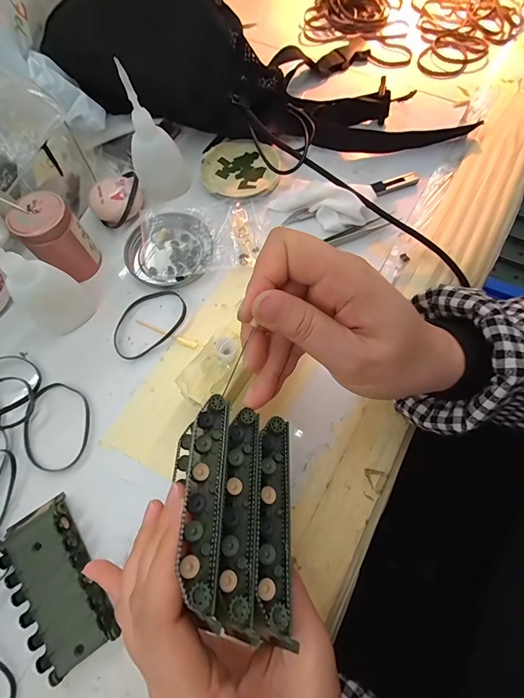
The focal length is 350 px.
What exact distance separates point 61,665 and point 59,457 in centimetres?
12.3

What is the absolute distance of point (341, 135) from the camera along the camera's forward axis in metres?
0.350

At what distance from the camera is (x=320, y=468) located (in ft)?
0.823

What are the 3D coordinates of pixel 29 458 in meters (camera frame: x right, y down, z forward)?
(-0.172, 0.081, 0.257)

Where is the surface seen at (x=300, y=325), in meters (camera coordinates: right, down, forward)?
(0.018, -0.011, 0.163)

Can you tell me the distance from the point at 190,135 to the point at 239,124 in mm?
76

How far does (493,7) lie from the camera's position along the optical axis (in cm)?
43.4

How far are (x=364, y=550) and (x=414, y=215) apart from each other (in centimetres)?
28.9

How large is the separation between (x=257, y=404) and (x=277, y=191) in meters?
0.251

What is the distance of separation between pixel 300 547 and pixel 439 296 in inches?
7.44

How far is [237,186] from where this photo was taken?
351 millimetres

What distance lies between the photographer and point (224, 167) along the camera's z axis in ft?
1.189

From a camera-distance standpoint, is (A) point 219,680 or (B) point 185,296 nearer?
(A) point 219,680

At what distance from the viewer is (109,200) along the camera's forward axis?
0.322 meters

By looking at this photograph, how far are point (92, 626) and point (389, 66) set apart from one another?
60.4cm

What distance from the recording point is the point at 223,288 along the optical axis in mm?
303

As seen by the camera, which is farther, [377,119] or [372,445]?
[377,119]

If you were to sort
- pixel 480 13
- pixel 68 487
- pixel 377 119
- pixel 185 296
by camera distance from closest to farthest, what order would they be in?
pixel 68 487 < pixel 185 296 < pixel 377 119 < pixel 480 13

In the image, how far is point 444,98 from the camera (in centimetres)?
39.2

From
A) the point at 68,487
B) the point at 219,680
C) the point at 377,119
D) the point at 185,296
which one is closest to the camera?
the point at 219,680

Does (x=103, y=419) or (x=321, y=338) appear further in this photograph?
(x=103, y=419)

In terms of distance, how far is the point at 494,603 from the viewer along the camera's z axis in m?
0.349

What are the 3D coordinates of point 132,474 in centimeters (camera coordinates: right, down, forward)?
(-9.4, 9.1, 25.0)
